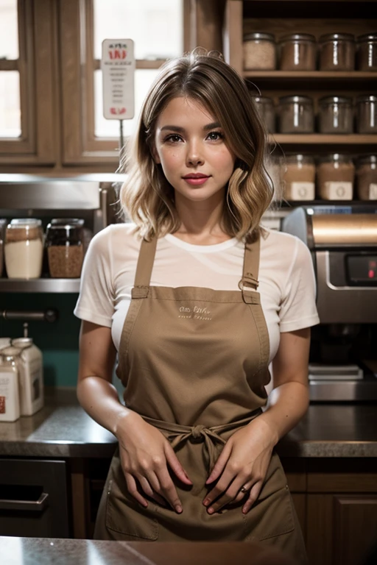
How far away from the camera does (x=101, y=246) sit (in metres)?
1.38

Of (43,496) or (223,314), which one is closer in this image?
(223,314)

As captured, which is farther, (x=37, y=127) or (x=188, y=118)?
(x=37, y=127)

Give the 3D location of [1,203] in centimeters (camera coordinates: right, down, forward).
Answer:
(-54, -23, 175)

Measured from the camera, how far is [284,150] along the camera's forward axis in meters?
2.08

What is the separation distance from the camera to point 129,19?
7.23ft

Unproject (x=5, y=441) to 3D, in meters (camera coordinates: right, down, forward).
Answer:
(-0.46, 0.40, 1.54)

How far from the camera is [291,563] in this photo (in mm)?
543

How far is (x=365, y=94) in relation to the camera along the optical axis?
2.00m

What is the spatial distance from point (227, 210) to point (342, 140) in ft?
2.31

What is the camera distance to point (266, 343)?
4.25 feet

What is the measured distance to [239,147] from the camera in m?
1.27

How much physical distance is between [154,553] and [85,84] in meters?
1.81

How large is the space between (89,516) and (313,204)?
1.17m

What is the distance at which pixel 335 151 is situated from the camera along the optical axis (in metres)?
2.15

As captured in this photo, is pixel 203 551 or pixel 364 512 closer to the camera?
pixel 203 551

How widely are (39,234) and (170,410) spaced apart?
0.77 m

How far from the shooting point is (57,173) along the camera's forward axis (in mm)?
2066

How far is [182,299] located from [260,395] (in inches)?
11.2

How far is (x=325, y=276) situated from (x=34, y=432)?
0.89m

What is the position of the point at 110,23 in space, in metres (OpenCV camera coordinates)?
(-0.28, -0.93, 2.18)

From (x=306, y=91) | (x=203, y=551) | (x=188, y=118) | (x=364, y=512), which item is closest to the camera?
(x=203, y=551)

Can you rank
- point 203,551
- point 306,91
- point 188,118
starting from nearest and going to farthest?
point 203,551, point 188,118, point 306,91
